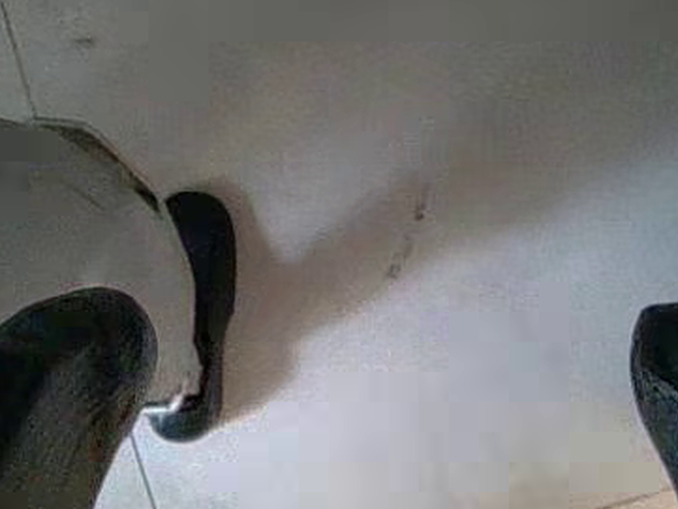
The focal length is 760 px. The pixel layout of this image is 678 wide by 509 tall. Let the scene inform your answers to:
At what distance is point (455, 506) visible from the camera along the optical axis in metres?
0.658

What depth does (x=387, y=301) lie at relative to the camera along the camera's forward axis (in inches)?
24.73

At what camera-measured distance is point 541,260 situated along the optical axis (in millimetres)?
632

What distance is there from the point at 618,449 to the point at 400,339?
0.215 m

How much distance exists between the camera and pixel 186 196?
1.943 ft

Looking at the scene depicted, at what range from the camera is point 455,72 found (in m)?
0.601

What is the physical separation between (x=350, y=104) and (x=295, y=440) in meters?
0.280

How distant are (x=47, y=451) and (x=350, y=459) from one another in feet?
1.947

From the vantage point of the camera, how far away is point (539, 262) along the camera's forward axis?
0.632 meters

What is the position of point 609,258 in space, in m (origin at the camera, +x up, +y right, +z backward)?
(-0.003, 0.224, -0.634)

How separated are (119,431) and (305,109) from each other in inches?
20.29

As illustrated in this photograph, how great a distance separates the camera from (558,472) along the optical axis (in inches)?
25.97

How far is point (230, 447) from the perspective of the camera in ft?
2.085

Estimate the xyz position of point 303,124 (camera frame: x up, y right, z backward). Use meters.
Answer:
(0.102, -0.028, -0.597)

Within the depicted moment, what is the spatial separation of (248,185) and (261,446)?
218mm

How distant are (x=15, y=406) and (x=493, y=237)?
0.579 metres

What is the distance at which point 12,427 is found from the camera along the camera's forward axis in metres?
0.068

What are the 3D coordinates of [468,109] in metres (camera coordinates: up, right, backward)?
(0.115, 0.103, -0.607)
